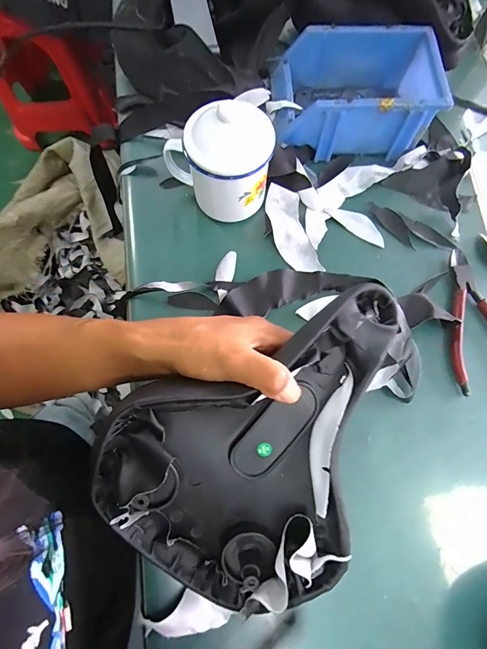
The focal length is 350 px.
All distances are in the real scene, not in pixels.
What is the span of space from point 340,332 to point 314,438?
0.07 m

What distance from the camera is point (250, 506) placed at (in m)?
0.26

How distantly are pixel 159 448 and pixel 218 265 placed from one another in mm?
215

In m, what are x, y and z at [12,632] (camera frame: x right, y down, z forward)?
(-0.109, 0.145, 0.166)

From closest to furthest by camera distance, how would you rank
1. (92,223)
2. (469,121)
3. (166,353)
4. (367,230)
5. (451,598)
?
(166,353)
(451,598)
(367,230)
(469,121)
(92,223)

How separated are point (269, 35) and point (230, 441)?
1.564 ft

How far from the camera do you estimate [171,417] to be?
0.767 feet

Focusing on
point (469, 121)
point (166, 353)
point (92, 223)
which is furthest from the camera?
point (92, 223)

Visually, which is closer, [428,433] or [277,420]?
[277,420]

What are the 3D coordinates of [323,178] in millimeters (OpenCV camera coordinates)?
(95, -174, 420)

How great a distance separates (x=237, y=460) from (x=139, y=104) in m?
0.43

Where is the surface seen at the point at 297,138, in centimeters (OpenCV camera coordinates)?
(6.2, -21.2, 40.3)

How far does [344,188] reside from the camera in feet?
1.38

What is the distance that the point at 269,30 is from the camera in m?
0.43

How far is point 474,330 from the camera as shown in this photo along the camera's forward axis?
14.41 inches

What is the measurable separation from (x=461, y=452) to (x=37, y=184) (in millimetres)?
995

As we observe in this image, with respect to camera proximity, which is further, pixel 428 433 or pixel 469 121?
pixel 469 121

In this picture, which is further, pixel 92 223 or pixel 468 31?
pixel 92 223

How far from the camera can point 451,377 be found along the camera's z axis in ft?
1.14

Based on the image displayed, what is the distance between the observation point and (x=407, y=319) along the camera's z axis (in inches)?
13.50

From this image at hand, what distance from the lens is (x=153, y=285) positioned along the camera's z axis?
0.36m

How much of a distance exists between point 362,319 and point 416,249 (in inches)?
8.03

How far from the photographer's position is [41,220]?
829 mm
